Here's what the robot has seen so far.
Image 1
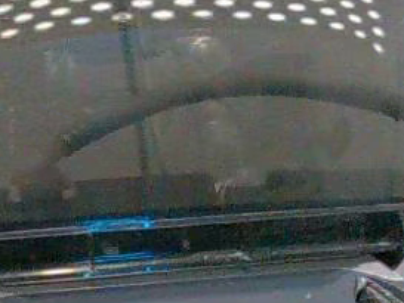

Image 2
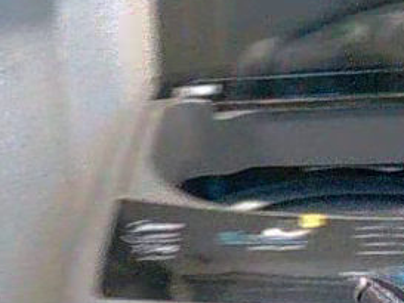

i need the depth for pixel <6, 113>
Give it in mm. 635mm
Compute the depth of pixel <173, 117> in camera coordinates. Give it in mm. 656mm
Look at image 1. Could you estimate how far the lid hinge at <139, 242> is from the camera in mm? 367mm
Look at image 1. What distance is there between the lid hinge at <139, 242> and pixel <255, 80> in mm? 122mm
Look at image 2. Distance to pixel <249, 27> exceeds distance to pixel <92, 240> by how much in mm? 292mm
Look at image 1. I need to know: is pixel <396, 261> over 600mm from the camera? nope
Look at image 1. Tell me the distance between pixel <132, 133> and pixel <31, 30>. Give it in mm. 87mm
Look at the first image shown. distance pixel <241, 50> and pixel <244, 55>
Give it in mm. 3mm
